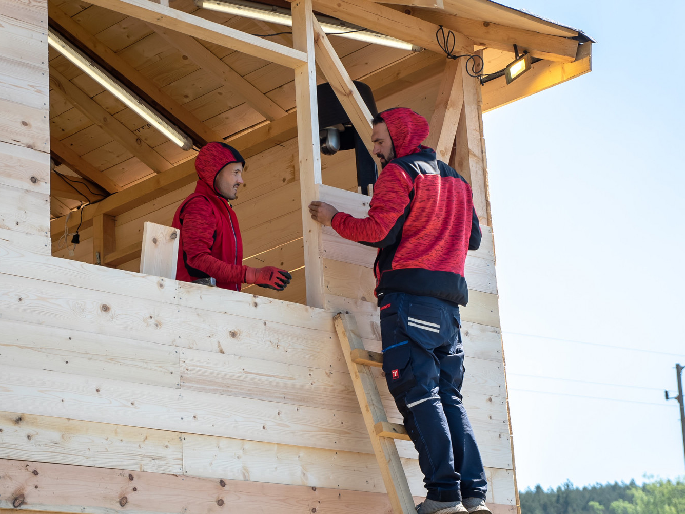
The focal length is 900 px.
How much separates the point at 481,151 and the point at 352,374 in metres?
1.99

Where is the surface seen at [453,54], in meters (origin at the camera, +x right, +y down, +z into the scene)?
(0.70, -1.28, 5.67)

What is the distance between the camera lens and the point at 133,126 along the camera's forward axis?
7475mm

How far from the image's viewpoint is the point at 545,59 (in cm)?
596

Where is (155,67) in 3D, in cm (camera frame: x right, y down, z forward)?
(-145, -147, 693)

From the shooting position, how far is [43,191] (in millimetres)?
3566

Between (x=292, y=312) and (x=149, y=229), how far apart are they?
2.53 feet

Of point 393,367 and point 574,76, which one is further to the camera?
point 574,76

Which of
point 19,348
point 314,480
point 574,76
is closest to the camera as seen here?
point 19,348

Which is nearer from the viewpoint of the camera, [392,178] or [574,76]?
[392,178]

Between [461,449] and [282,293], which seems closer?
[461,449]

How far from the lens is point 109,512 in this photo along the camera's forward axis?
3.33 metres

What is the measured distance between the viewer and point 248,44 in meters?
4.39

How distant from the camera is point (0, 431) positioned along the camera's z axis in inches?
124

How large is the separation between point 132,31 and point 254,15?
4.86 ft

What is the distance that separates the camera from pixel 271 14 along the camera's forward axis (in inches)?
219

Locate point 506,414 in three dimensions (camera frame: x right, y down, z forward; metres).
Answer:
(0.88, 0.84, 4.81)

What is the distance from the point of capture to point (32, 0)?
12.4 feet

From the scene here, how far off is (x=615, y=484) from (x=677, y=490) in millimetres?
4273

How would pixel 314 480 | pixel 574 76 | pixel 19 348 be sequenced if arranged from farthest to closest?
1. pixel 574 76
2. pixel 314 480
3. pixel 19 348

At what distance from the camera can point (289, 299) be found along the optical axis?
6.96 m

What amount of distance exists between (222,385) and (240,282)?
0.63 meters

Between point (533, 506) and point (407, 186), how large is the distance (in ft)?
132
